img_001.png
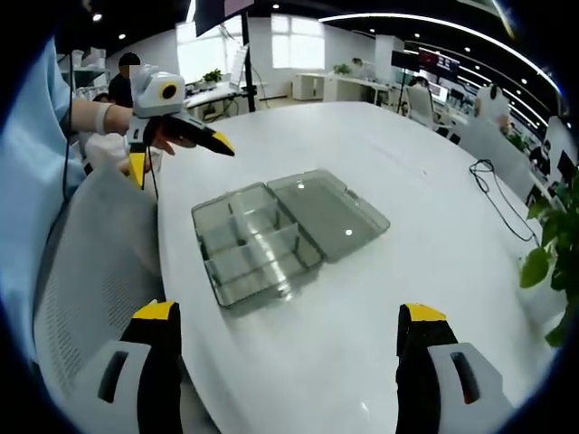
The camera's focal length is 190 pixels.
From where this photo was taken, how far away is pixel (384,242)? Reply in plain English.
It's roughly 256 millimetres from the lens.
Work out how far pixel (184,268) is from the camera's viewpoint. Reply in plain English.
It's 232 millimetres away.
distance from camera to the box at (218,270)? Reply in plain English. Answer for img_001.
Roughly 198 millimetres from the viewpoint.
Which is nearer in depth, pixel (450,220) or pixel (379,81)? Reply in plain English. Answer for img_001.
Pixel (450,220) is the nearer one.
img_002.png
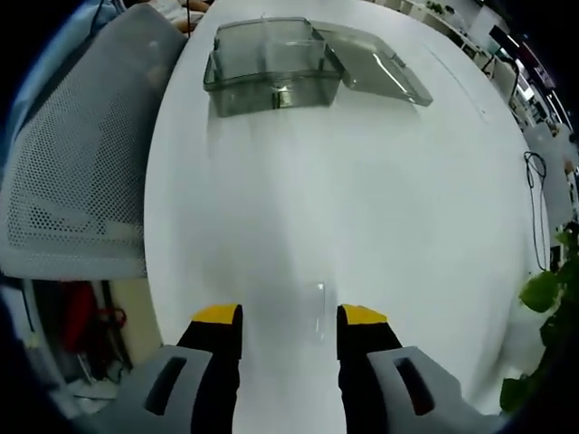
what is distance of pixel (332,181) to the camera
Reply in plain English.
Around 146 millimetres.
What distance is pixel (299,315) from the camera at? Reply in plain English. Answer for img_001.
I'd estimate 192 millimetres.
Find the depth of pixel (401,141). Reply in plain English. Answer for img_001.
Close to 538 millimetres.
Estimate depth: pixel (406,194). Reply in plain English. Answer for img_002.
It's about 147 millimetres away.
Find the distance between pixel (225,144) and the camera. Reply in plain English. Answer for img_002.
Estimated at 149 millimetres.
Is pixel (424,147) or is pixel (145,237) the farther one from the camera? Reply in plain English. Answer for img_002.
The more distant is pixel (424,147).
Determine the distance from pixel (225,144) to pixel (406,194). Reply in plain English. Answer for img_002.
The distance is about 165 millimetres.
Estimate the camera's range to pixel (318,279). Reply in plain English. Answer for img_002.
About 132 millimetres from the camera.
